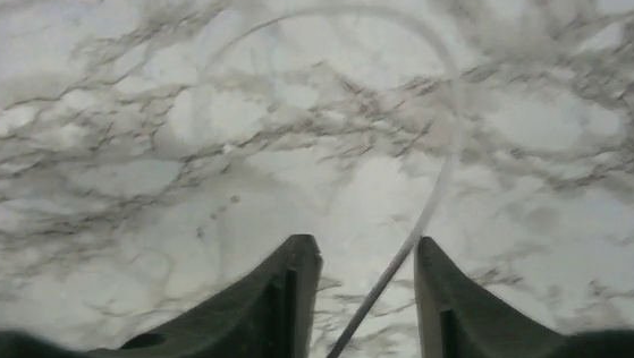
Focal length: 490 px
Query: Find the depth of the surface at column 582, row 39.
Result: Around 0.356 m.
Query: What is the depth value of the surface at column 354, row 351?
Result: Around 0.382 m.
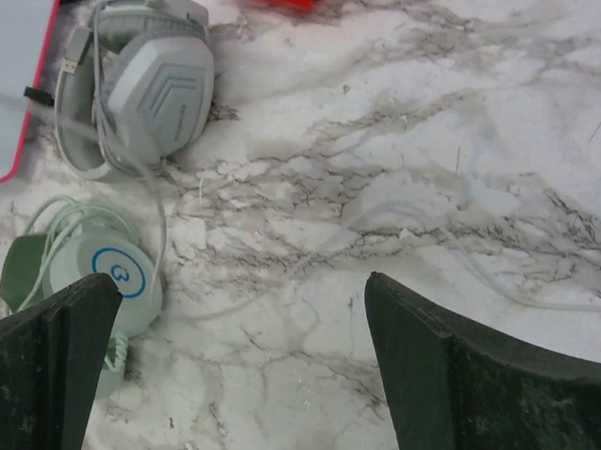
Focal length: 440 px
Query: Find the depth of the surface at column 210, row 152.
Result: Around 0.416 m.
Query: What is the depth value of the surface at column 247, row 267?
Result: Around 0.377 m.
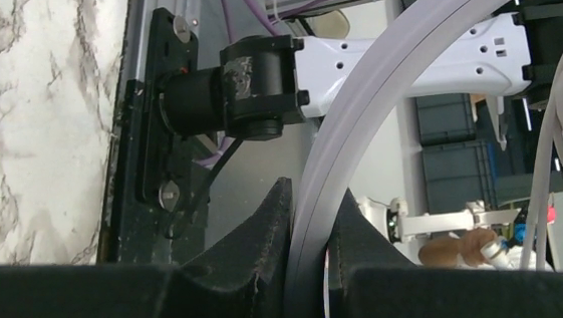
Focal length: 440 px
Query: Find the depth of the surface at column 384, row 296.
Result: Around 0.033 m.
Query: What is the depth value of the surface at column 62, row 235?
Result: Around 0.326 m.
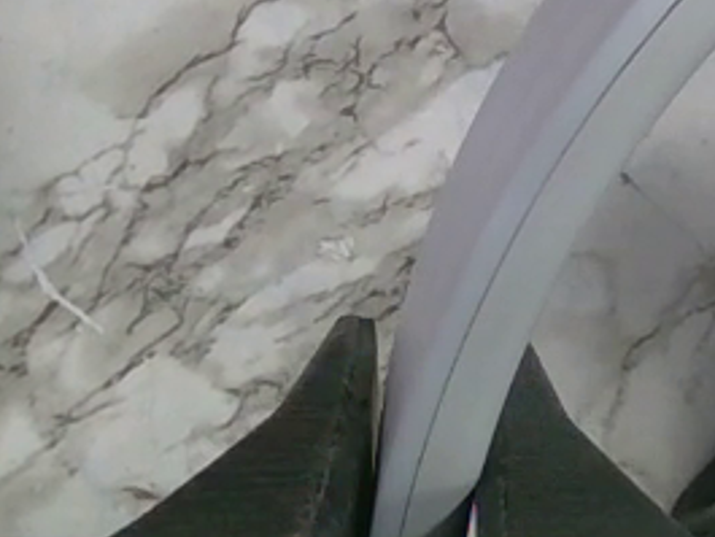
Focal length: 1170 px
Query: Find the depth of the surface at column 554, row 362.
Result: Around 0.374 m.
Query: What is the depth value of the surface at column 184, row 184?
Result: Around 0.356 m.
